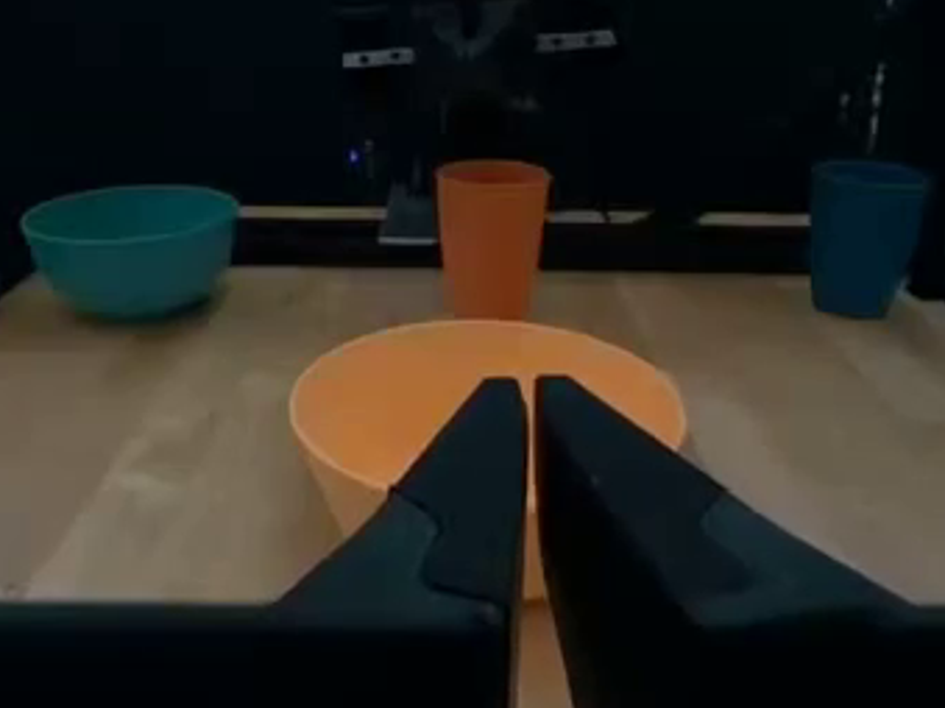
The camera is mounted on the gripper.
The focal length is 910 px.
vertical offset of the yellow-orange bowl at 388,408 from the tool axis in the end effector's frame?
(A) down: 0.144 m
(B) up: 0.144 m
A
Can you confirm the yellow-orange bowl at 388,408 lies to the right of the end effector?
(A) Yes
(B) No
B
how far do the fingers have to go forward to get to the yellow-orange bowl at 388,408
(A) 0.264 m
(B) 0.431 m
A
